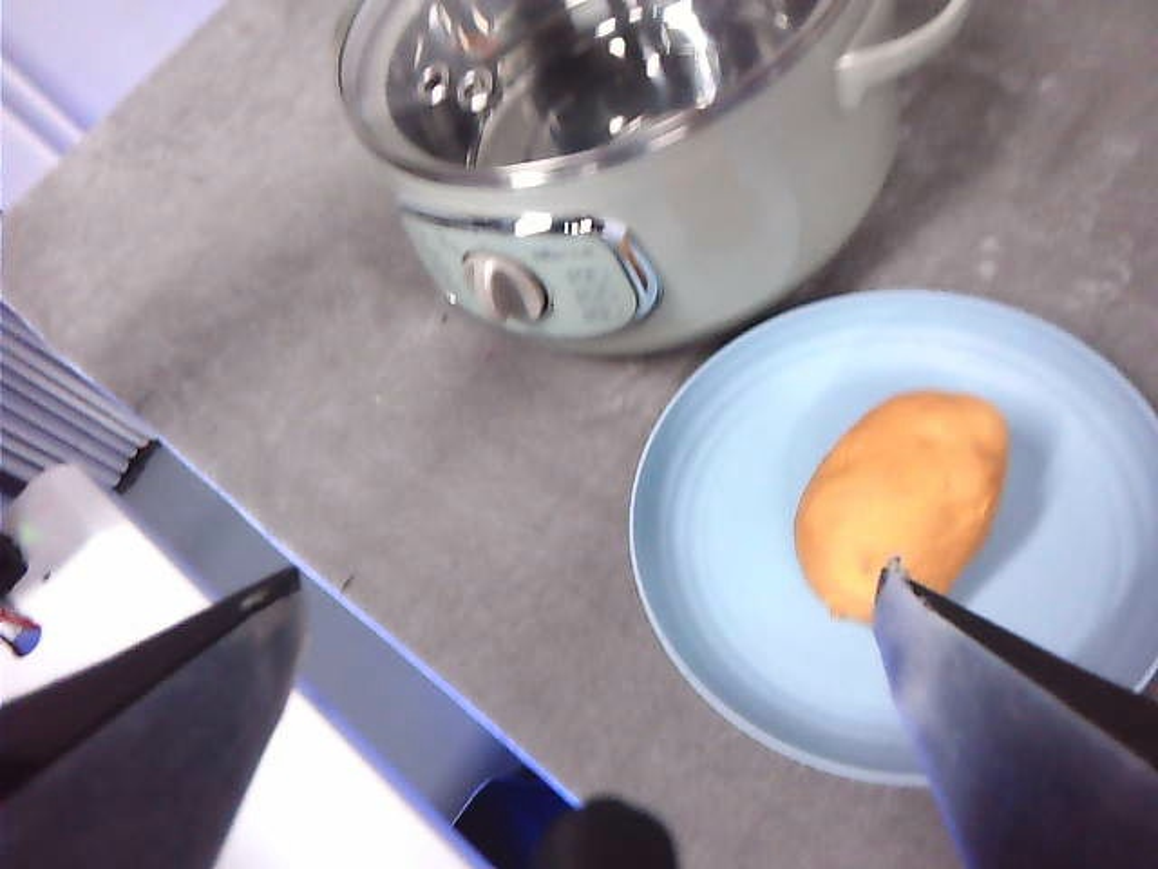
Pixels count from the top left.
To swap the lid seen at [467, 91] and the potato, which way should someone at the camera slide the lid, left or right?

Right

Turn the image a quarter turn counterclockwise. Which of the potato or the lid would then be further left?

The lid

To drag the lid away from the potato, should I pull it rightward in the picture?

No

Stretching a string straight from the camera to each, which of the lid or the potato needs more string?

The lid

